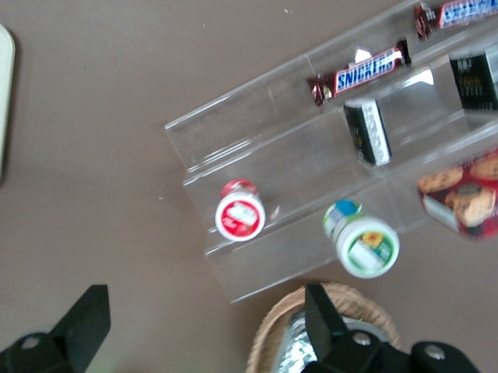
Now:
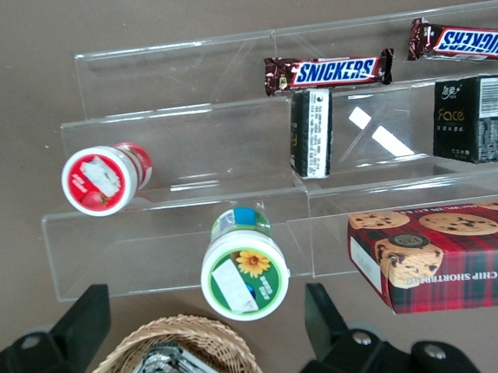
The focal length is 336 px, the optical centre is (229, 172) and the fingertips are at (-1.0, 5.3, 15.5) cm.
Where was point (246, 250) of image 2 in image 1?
[365, 233]
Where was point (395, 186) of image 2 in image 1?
[444, 152]
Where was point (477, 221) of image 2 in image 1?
out of view
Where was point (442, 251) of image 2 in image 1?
[494, 189]
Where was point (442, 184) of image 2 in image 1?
[480, 138]
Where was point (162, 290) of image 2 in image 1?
[301, 273]
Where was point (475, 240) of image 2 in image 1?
out of view
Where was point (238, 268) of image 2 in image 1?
[364, 245]
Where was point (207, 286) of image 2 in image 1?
[349, 262]
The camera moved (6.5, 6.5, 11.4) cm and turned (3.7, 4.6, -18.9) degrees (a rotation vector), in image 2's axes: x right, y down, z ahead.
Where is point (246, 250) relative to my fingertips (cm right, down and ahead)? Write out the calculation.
In image 1: (365, 233)
Lens distortion: small
Corrected for the turn = (365, 233) rotated by (-3.7, -4.6, 18.9) degrees = (307, 290)
Disparity in x = 307 − 246 = 61 px
Pixels from centre = 307 − 229 = 78 px
Depth = (focal length × move right − pixels from centre × move ahead) / disparity = (336 × 6.5 − 78 × 11.4) / 61 = (2184 − 889.2) / 61 = 1294.8 / 61 = 21.2 cm
Right of the camera = (x − centre x) × depth / focal length = (246 − 229) × 21.2 / 336 = 1.1 cm
Down from the camera = (y − centre y) × depth / focal length = (250 − 172) × 21.2 / 336 = 4.9 cm
From the fingertips = (right, down, depth) − fingertips = (1.1, 4.9, 21.2) − (-1.0, 5.3, 15.5) = (2.1, -0.4, 5.7) cm
If I closed now, would that point be between the fingertips? no
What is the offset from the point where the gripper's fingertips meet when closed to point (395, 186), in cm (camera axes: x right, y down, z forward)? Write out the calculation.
In image 1: (444, 152)
Lens distortion: small
Corrected for the turn = (444, 152) rotated by (-3.7, -4.6, 18.9) degrees = (401, 237)
Disparity in y = 237 − 186 = 51 px
Pixels from centre = 237 − 172 = 65 px
Depth = (focal length × move down − pixels from centre × move ahead) / disparity = (336 × 6.5 − 65 × 11.4) / 51 = (2184 − 741) / 51 = 1443 / 51 = 28.3 cm
Right of the camera = (x − centre x) × depth / focal length = (395 − 229) × 28.3 / 336 = 14.0 cm
Down from the camera = (y − centre y) × depth / focal length = (186 − 172) × 28.3 / 336 = 1.2 cm
From the fingertips = (right, down, depth) − fingertips = (14.0, 1.2, 28.3) − (-1.0, 5.3, 15.5) = (15.0, -4.1, 12.8) cm
If I closed now, would that point be between the fingertips? no
